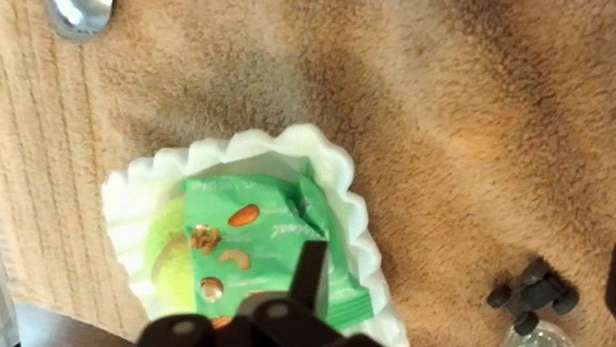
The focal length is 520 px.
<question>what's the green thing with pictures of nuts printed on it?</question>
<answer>It's a snack packet, likely of mixed nuts.</answer>
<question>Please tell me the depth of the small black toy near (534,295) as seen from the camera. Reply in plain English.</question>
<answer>It's roughly 9.0 inches from the lens.</answer>
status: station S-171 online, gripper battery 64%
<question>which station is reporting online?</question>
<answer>Station S-171</answer>
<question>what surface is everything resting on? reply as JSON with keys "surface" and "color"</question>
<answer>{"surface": "fuzzy cloth", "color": "tan"}</answer>
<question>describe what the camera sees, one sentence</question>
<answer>A white wavy-edged container holding a green snack packet and a yellow-green item sits on a tan fuzzy cloth, with a small black object to the right and a shiny metal item at the top left.</answer>
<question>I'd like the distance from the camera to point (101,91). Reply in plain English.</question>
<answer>It's 12.0 inches away.</answer>
